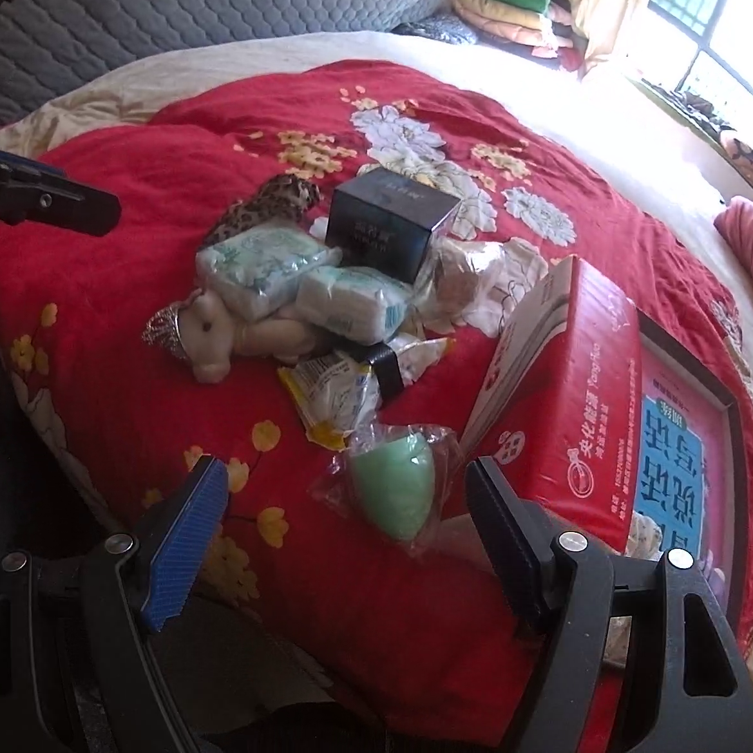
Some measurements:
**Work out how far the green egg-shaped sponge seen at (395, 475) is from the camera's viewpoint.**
Around 17.5 cm.

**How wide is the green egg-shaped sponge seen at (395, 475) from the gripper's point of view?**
Just about 3.7 cm.

